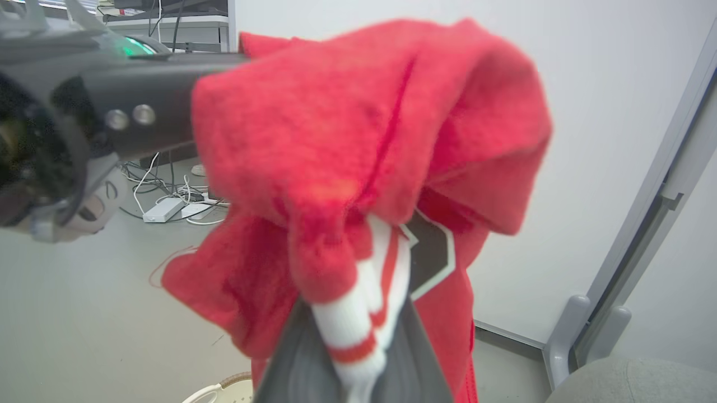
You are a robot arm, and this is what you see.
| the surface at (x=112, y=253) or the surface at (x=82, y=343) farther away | The surface at (x=112, y=253). |
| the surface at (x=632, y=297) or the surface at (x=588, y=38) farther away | The surface at (x=632, y=297). |
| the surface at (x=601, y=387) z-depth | 320 mm. |
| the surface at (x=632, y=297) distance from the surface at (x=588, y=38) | 523 mm. |
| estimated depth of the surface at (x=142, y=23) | 825 mm. |
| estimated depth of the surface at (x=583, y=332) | 610 mm. |
